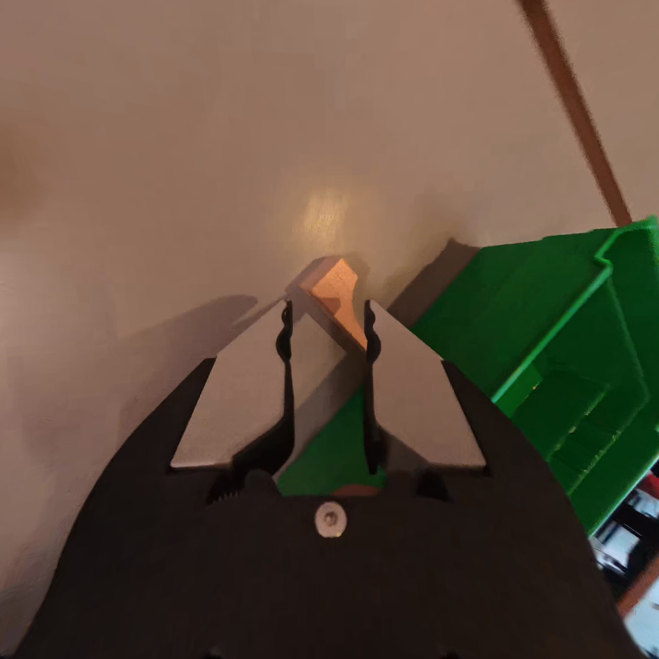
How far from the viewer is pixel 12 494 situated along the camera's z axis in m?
0.17

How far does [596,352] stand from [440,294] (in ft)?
0.49

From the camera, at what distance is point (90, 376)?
16.6 cm

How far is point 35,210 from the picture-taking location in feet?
0.45

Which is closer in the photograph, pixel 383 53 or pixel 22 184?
pixel 22 184

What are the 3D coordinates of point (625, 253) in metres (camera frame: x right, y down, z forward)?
(0.172, -0.044, 0.160)

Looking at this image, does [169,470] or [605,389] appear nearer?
[169,470]

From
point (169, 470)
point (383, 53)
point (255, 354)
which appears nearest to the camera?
point (169, 470)

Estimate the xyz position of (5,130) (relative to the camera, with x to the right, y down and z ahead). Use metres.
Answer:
(-0.149, -0.092, 0.127)

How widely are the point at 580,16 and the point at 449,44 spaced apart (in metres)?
0.12

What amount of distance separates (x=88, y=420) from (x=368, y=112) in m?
0.26

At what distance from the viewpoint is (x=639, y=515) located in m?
1.01

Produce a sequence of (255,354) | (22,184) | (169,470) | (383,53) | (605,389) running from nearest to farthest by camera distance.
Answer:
(169,470)
(255,354)
(22,184)
(383,53)
(605,389)

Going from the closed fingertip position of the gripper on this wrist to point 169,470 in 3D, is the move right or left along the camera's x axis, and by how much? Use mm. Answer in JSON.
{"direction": "left", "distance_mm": 35}

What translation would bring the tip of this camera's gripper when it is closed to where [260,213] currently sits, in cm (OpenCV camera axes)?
(-4.3, -5.8, 2.0)

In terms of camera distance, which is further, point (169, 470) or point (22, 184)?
point (22, 184)

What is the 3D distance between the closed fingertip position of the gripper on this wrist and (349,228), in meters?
0.07

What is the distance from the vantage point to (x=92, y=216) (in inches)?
5.75

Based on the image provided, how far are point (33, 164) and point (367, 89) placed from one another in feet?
0.61

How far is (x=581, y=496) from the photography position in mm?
240

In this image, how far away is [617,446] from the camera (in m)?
0.24

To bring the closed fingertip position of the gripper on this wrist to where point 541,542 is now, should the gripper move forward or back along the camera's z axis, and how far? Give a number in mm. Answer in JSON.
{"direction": "back", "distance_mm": 102}

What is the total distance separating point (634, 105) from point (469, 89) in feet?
0.62

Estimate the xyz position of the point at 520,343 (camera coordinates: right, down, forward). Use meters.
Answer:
(0.100, 0.007, 0.144)

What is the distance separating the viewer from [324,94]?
16.7 centimetres

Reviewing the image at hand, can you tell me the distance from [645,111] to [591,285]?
0.896 feet

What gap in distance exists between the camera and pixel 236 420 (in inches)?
2.85
